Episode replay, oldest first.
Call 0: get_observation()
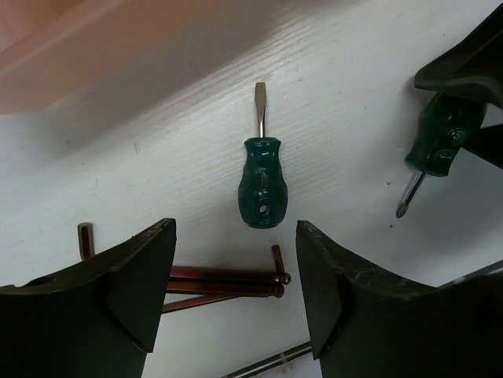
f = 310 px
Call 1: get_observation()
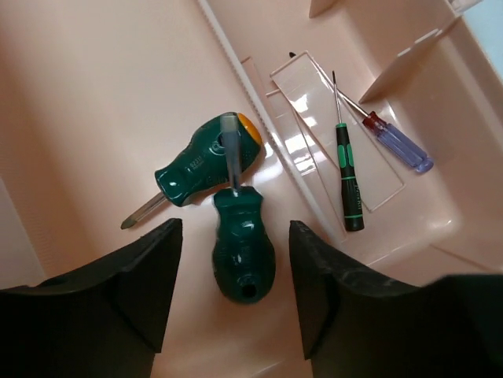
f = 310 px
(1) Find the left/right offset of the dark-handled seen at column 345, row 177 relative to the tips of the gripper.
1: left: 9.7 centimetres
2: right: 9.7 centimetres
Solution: 2: right: 9.7 centimetres
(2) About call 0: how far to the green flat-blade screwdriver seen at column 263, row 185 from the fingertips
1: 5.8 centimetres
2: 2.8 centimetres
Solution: 1: 5.8 centimetres
